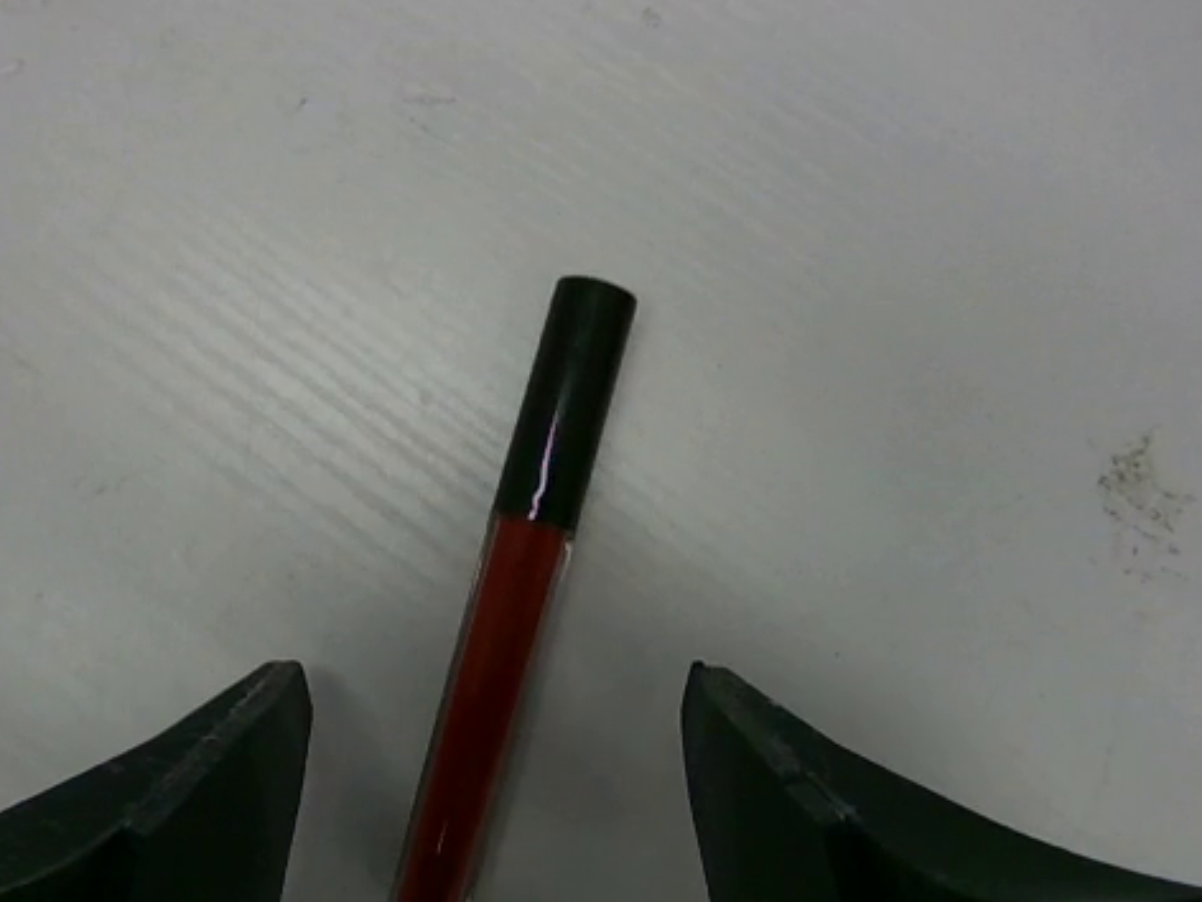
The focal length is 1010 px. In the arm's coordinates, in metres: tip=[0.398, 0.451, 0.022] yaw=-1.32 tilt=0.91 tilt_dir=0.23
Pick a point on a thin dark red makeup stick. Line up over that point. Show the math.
Thin dark red makeup stick: pixel (553, 442)
Where the gripper would land: (490, 685)
Offset right in the image ≈ 0.010 m
Offset up in the image ≈ 0.037 m
Image right, in the arm's axes = (cos(yaw), sin(yaw)) = (cos(-1.32), sin(-1.32)) = (0.248, -0.969)
Image up, in the arm's axes = (-sin(yaw), cos(yaw)) = (0.969, 0.248)
Move = offset right * image right + offset up * image up = 0.010 * (0.248, -0.969) + 0.037 * (0.969, 0.248) = (0.038, -0.001) m
Target = tip + move = (0.398, 0.451) + (0.038, -0.001) = (0.436, 0.450) m
Distance to move = sqrt(0.038^2 + (-0.001)^2) = 0.038 m
Lined up before the move (within 0.02 m)? 0.038 >= 0.02, so no
